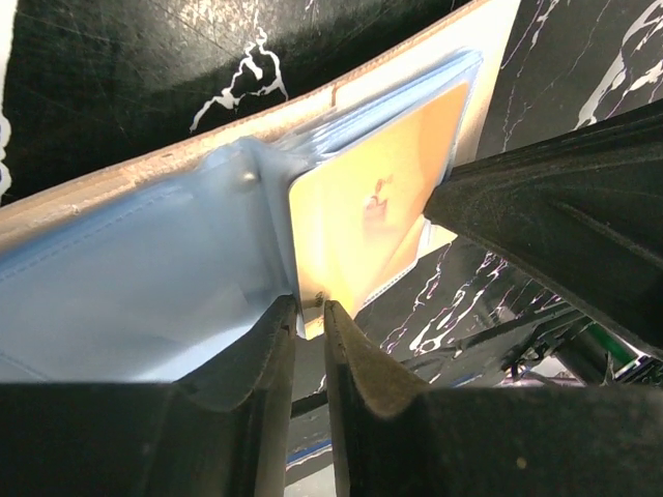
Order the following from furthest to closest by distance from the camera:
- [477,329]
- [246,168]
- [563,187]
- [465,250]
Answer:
[477,329] → [465,250] → [563,187] → [246,168]

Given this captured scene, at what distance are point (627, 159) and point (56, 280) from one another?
0.138m

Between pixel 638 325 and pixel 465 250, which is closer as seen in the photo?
pixel 638 325

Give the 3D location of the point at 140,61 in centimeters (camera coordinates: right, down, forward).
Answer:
(-3.5, -3.4, 8.0)

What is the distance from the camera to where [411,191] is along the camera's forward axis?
5.52 inches

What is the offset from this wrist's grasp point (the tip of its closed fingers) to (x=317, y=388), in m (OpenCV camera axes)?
(0.000, 0.057, 0.093)

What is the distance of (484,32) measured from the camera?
115mm

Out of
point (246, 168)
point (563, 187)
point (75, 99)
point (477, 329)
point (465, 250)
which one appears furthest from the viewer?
point (477, 329)

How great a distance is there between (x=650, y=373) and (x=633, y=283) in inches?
15.68

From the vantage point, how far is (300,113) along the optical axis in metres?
0.102

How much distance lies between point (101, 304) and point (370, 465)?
81 mm

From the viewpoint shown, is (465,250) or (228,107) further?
(465,250)

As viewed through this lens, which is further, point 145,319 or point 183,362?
point 183,362

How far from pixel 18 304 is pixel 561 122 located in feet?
0.620

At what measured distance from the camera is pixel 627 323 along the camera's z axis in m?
0.129

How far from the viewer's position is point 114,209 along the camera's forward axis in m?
0.093

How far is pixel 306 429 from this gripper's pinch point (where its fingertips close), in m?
0.171

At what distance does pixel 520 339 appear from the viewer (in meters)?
0.426

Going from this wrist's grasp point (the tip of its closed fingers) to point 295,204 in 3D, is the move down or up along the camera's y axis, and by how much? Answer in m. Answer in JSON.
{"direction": "up", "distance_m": 0.030}

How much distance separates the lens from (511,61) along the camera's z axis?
0.446 ft

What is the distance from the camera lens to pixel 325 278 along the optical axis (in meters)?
0.143

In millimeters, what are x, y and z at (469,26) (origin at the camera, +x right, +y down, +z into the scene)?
(34, -54, 111)

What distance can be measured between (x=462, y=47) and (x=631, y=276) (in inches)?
3.19

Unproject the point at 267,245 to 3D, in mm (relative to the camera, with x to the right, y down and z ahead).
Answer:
(-18, -1, 126)

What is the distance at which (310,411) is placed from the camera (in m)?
0.270

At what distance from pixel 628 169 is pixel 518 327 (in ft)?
0.981

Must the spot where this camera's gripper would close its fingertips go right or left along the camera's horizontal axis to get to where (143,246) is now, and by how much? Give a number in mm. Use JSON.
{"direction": "left", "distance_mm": 36}
